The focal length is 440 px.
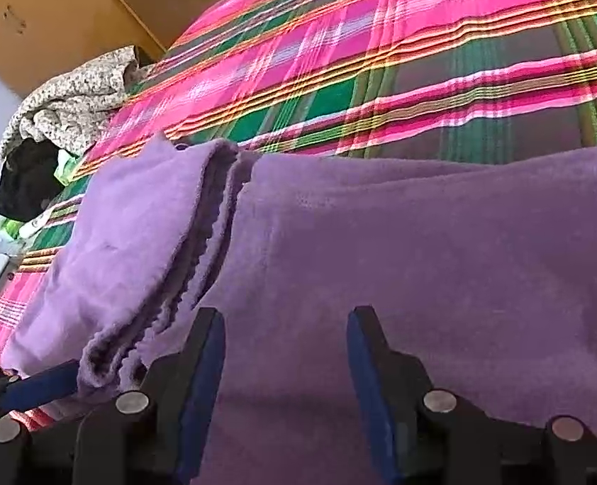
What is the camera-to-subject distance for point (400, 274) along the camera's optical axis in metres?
0.15

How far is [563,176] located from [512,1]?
189 mm

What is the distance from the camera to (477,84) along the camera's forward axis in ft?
0.69

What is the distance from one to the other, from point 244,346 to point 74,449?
0.316ft

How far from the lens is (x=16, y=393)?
0.668 feet

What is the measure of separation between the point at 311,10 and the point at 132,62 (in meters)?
0.75

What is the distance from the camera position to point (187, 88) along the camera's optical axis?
1.536 feet

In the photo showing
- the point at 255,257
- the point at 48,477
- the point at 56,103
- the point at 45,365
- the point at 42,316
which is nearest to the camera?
the point at 48,477

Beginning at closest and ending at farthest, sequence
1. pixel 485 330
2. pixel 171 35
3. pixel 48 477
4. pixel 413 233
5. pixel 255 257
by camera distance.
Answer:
pixel 48 477 → pixel 485 330 → pixel 413 233 → pixel 255 257 → pixel 171 35

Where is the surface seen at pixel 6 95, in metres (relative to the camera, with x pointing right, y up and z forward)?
(-1.203, 0.581, 1.420)

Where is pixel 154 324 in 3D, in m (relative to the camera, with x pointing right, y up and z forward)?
(-0.068, -0.040, 0.197)

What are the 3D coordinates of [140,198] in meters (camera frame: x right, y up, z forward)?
(-0.105, 0.028, 0.275)

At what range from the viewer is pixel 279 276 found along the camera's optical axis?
177 mm

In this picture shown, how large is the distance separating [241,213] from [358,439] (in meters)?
0.12

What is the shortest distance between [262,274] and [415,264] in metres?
0.07

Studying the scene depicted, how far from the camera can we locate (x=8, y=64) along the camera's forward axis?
1.29 m

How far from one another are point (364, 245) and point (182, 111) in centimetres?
33.9

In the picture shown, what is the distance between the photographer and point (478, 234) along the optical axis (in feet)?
0.44

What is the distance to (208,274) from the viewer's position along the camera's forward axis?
0.21 metres

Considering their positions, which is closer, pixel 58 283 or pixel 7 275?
pixel 58 283

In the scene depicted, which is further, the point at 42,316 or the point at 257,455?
the point at 42,316

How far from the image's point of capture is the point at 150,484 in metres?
0.07

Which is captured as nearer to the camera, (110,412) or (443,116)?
(110,412)
